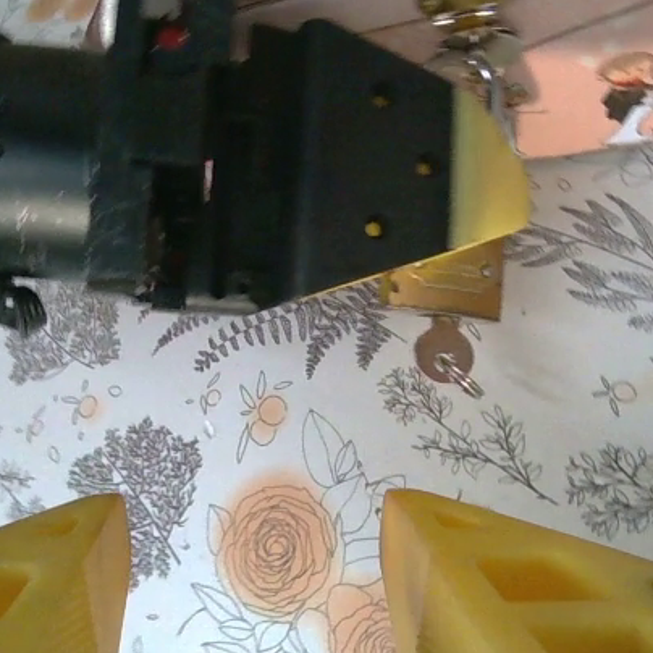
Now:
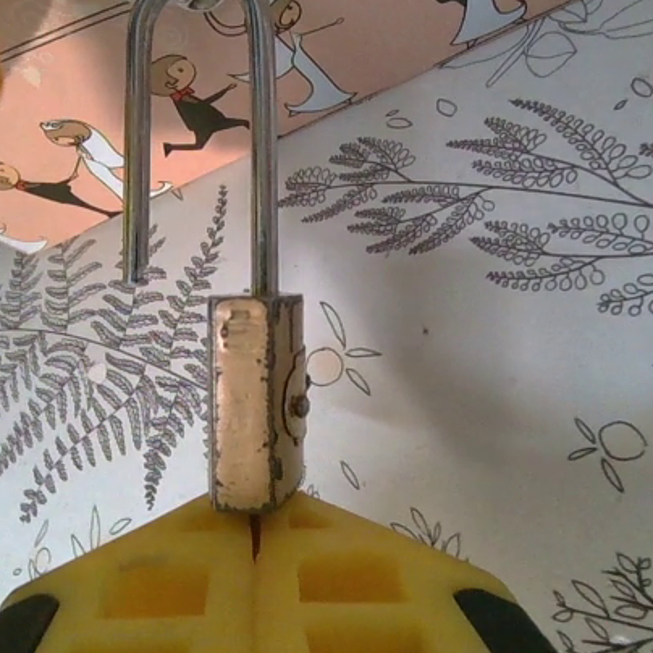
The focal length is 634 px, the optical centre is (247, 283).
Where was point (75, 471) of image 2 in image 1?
[246, 345]
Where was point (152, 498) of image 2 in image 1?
[311, 372]
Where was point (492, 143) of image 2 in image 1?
[588, 215]
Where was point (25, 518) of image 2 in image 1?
[198, 368]
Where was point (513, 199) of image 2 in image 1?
[593, 252]
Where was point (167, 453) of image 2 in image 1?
[326, 347]
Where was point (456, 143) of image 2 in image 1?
[566, 208]
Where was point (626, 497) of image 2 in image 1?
[619, 418]
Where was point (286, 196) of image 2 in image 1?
hidden
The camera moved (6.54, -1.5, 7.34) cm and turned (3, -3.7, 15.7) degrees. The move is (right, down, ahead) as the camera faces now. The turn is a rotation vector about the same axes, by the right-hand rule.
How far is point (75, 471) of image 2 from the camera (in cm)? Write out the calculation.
In image 1: (246, 345)
Lens distortion: small
Without the rotation = (246, 345) rotated by (-3, 3.7, -15.7) degrees = (308, 371)
Disparity in x = 308 - 75 = 233 px
Pixels from centre = 308 - 247 = 61 px
Depth = (focal length * move right - pixels from centre * move ahead) / disparity = (634 * 6.54 - 61 * 7.34) / 233 = (4146.36 - 447.74) / 233 = 3698.62 / 233 = 15.9 cm
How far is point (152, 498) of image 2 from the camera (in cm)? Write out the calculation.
In image 1: (311, 372)
Lens distortion: small
Without the rotation = (311, 372) rotated by (-3, 3.7, -15.7) degrees = (380, 380)
Disparity in x = 380 - 152 = 228 px
Pixels from centre = 380 - 247 = 133 px
Depth = (focal length * move right - pixels from centre * move ahead) / disparity = (634 * 6.54 - 133 * 7.34) / 228 = (4146.36 - 976.22) / 228 = 3170.14 / 228 = 13.9 cm
